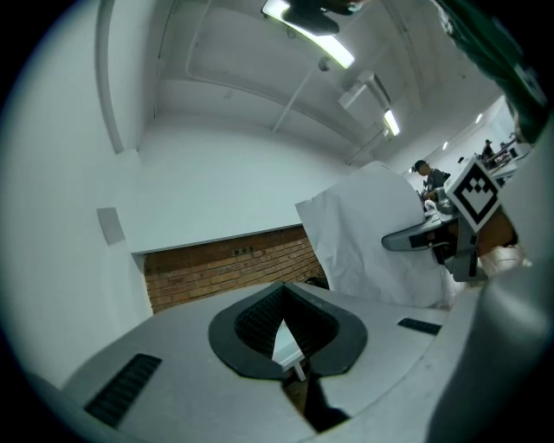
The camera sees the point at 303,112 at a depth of 1.73 meters.
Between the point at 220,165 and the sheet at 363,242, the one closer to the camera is the sheet at 363,242.
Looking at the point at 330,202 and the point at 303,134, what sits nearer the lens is the point at 330,202.
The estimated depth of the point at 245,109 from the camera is 1.46 meters.
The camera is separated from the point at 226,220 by 0.97 meters.
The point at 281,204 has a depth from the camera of 1.30 meters.
